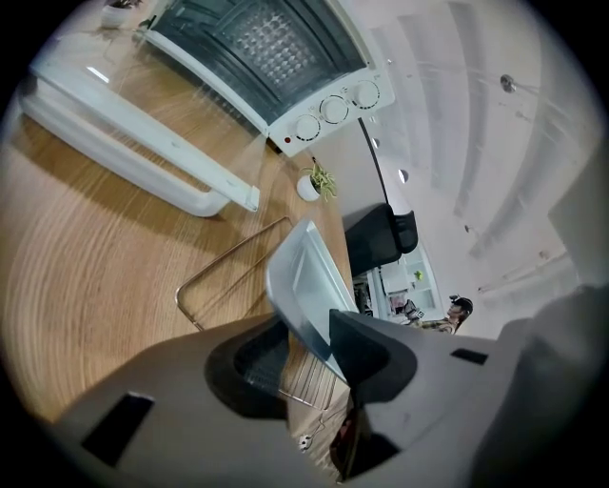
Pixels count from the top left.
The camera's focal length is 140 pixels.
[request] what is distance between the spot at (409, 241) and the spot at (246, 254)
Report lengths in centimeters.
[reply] 111.2 cm
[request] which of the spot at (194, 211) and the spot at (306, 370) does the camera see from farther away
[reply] the spot at (306, 370)
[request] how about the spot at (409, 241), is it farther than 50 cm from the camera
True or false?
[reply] true
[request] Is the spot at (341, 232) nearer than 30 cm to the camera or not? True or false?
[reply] false
